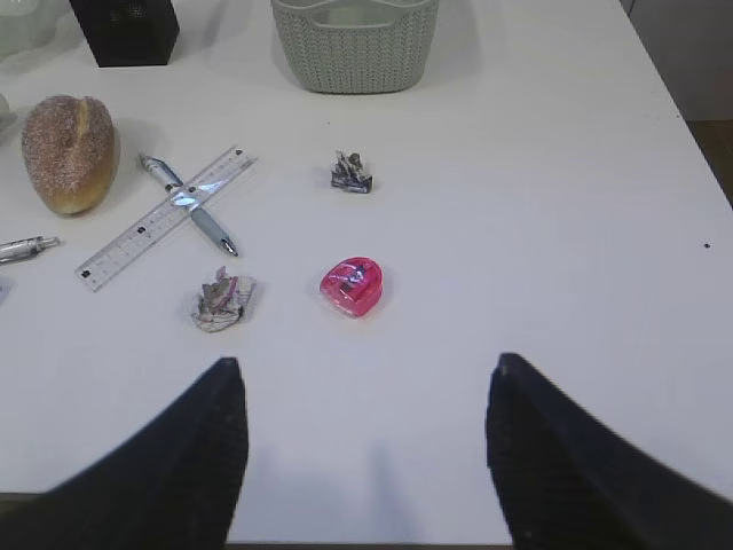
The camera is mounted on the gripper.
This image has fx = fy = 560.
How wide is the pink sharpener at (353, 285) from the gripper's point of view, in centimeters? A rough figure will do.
about 4 centimeters
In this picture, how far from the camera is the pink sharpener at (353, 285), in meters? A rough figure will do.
about 0.38 meters
